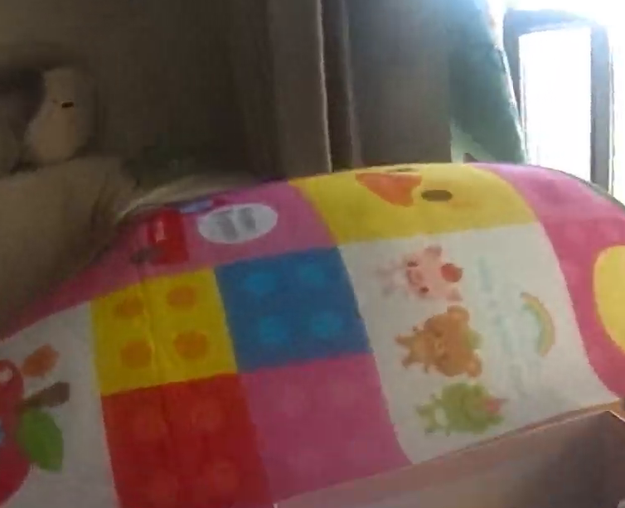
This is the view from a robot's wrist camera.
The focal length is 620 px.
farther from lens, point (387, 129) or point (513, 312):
point (387, 129)
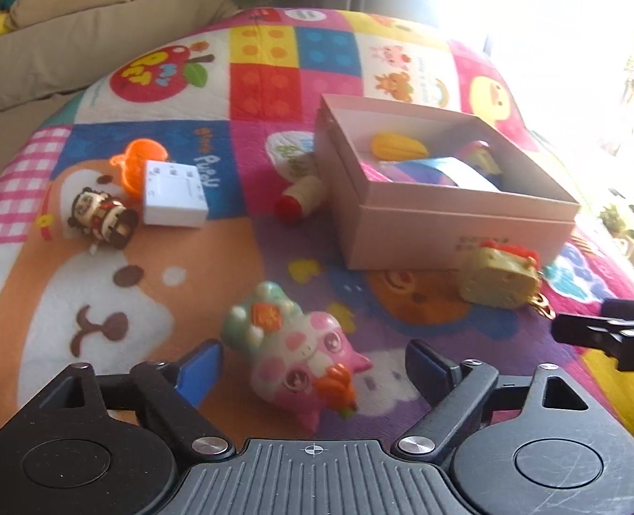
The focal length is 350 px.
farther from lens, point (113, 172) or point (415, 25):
point (415, 25)
